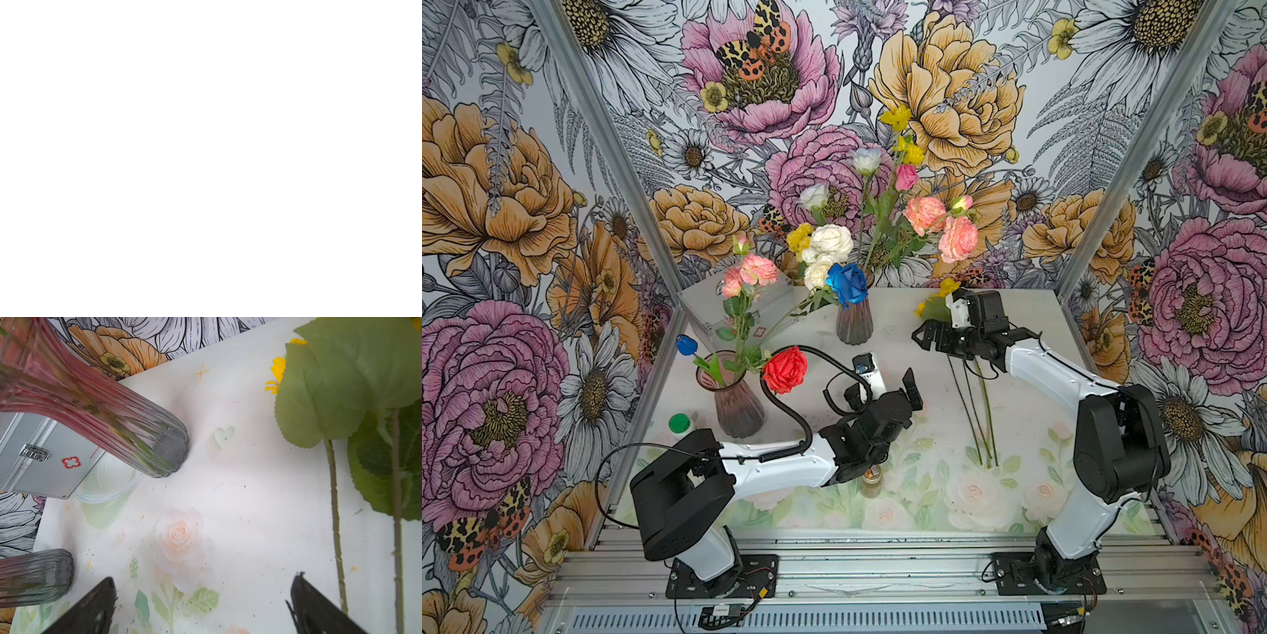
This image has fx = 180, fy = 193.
Robot self-check: advance 6 centimeters in gripper direction; still short of the vase seen at (107, 422)? Return JSON. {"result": true}
To get the tool pointing straight at the vase seen at (107, 422), which way do I go and by how much? (Unit: centimetres) Return JSON. Use signs: + is left and down. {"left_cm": 10.7, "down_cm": -5.6}
